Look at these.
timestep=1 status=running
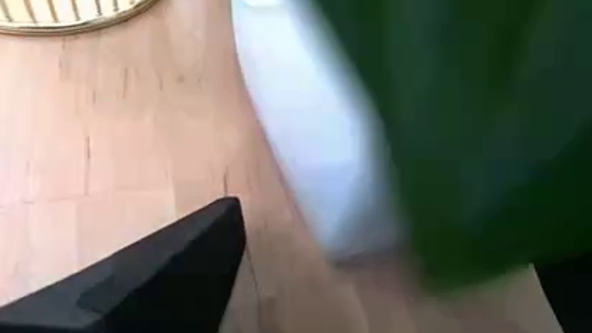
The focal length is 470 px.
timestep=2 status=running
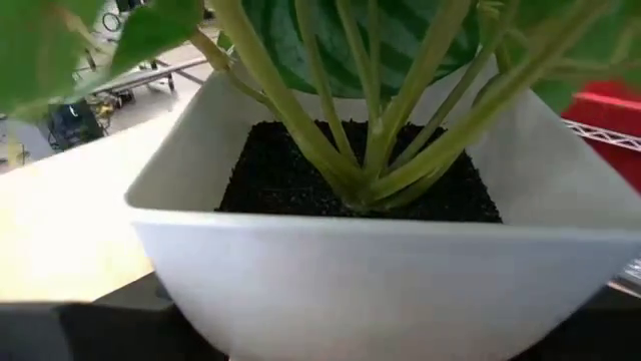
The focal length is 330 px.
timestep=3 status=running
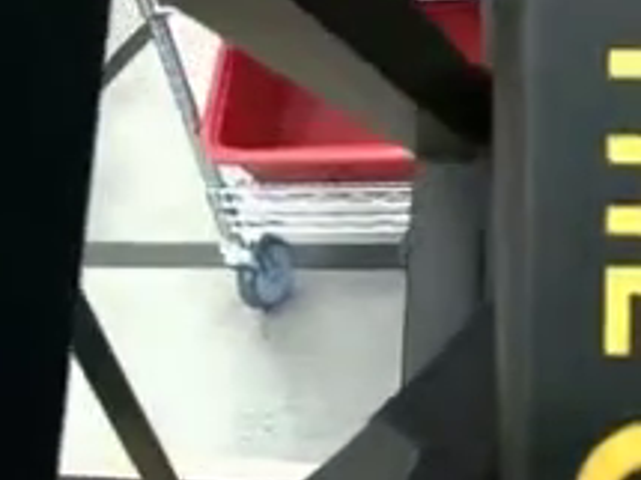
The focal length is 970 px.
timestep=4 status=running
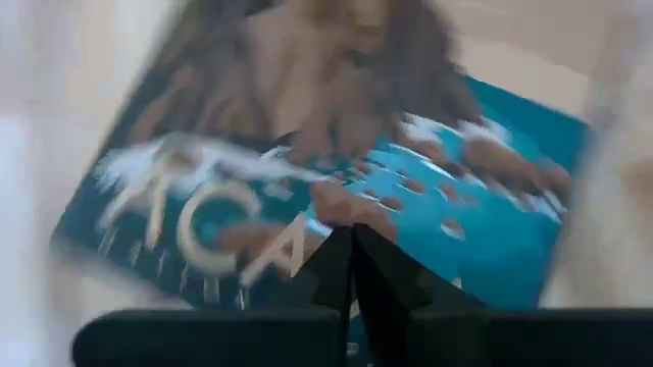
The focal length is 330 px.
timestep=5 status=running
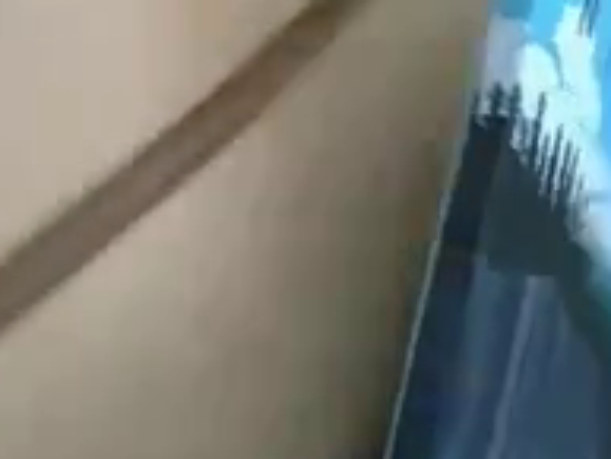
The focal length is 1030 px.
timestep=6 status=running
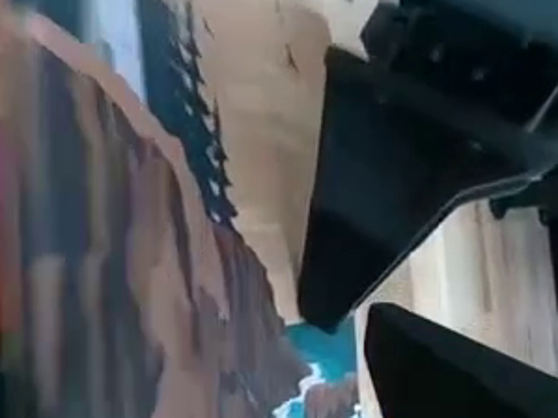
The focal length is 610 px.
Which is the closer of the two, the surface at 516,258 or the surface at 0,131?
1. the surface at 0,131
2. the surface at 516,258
1. the surface at 0,131
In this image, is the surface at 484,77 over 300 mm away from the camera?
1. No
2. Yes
1. No
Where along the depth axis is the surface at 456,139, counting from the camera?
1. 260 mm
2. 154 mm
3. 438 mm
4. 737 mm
2. 154 mm
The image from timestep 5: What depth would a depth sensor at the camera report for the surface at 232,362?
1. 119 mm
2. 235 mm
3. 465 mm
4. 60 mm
1. 119 mm
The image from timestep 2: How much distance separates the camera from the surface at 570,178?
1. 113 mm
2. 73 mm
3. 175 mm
2. 73 mm
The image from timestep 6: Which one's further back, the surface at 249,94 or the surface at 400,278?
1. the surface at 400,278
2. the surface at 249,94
1. the surface at 400,278
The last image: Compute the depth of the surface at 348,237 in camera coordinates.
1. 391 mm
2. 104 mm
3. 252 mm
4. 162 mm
4. 162 mm
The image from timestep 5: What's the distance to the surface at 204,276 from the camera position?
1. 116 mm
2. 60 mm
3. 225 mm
1. 116 mm
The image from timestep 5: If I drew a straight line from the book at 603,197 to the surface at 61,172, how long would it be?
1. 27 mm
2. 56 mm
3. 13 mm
2. 56 mm
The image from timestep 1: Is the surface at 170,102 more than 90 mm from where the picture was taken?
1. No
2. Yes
2. Yes
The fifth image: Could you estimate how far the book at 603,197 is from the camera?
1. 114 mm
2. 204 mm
1. 114 mm
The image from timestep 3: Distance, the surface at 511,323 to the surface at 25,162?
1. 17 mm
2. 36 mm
2. 36 mm
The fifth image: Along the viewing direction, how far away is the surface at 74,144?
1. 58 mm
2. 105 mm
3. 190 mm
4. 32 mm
2. 105 mm
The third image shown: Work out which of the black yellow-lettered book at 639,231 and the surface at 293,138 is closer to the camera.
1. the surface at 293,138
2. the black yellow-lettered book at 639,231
2. the black yellow-lettered book at 639,231
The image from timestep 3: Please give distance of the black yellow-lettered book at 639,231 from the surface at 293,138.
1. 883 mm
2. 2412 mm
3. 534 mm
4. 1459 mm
4. 1459 mm
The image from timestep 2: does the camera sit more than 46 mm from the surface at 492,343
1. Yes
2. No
1. Yes
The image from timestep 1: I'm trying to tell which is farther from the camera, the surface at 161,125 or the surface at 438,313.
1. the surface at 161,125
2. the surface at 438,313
1. the surface at 161,125
